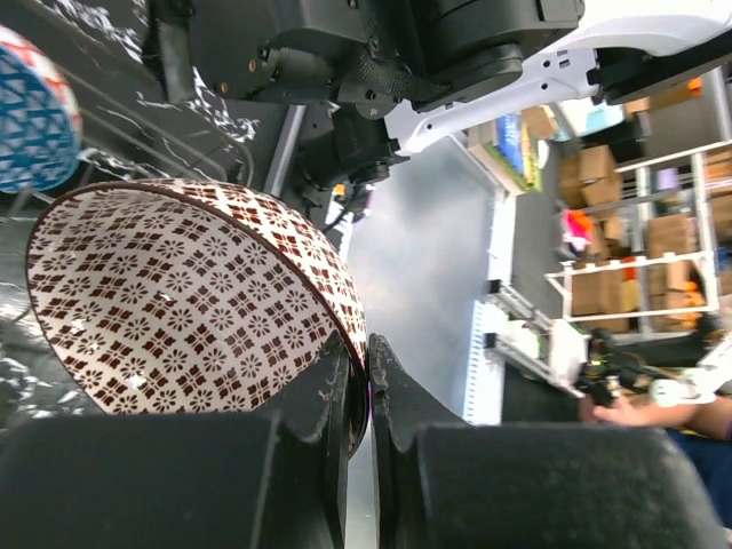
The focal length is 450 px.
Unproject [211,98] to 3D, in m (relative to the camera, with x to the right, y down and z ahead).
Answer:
(-0.173, -0.198, 0.489)

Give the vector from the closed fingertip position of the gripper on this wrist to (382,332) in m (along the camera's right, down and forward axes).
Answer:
(0.023, 0.058, 0.493)

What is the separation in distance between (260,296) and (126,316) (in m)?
0.05

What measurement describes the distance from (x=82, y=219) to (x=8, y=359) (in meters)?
0.28

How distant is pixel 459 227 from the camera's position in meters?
0.83

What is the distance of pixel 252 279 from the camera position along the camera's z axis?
0.16 metres

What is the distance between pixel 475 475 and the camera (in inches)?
1.63

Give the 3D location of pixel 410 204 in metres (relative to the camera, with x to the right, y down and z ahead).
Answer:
(0.069, -0.122, 0.732)

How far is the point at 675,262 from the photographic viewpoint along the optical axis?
327.0cm

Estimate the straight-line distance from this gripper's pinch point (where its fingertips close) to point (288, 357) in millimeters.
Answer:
35

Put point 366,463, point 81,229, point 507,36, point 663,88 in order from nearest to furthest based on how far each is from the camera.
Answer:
point 81,229 → point 507,36 → point 663,88 → point 366,463

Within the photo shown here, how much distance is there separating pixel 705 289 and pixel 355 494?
11.603ft

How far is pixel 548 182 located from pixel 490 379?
302.0 centimetres

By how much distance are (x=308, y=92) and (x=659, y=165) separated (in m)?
4.27

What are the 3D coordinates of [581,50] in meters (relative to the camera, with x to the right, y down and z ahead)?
(0.178, -0.190, 0.368)

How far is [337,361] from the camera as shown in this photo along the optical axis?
108 mm

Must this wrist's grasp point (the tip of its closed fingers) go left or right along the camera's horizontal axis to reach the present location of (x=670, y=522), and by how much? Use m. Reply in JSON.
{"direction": "right", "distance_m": 0.022}

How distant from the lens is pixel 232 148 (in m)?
0.50

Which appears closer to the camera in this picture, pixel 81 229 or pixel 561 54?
pixel 81 229

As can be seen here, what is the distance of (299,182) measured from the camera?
1.805 ft

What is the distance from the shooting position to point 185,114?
0.46 m

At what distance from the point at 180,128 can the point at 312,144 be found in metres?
0.15

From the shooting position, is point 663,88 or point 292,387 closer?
point 292,387

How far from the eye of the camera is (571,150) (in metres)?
3.72

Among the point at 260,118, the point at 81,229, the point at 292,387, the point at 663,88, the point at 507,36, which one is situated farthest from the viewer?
the point at 260,118

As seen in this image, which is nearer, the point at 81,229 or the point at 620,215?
the point at 81,229

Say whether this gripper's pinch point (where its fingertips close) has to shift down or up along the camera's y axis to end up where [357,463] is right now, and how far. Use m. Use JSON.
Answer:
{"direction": "down", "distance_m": 0.218}
